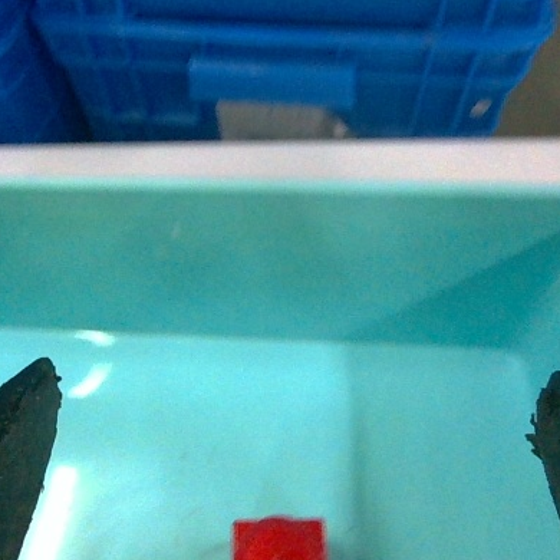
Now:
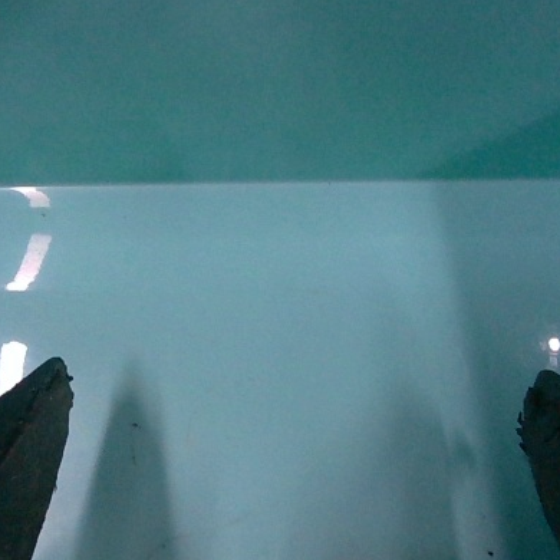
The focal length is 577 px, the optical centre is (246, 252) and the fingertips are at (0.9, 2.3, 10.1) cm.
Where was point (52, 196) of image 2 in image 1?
[111, 340]
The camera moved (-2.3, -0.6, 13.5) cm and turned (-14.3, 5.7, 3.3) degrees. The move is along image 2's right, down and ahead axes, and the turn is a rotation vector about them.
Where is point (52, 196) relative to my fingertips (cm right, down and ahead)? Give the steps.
Same point in image 1: (111, 340)
Lens distortion: small
Corrected for the turn = (111, 340) rotated by (14.3, -5.7, -3.3) degrees = (51, 205)
Disparity in y = 205 − 196 = 9 px, too small to triangulate
Depth by eye ≈ 13.9 cm
Right of the camera = (x − centre x) × depth ÷ focal length = (52 − 246) × 13.9 ÷ 577 = -4.7 cm
Down from the camera = (y − centre y) × depth ÷ focal length = (196 − 252) × 13.9 ÷ 577 = -1.3 cm
From the fingertips = (right, down, depth) − fingertips = (-4.7, -1.3, 13.9) − (0.9, 2.3, 10.1) = (-5.6, -3.6, 3.8) cm
Between the fingers? no
